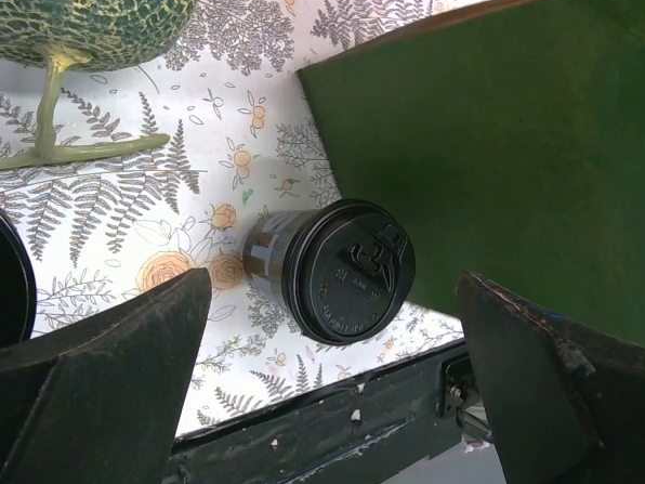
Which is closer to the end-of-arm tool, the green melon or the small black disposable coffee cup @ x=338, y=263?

The small black disposable coffee cup

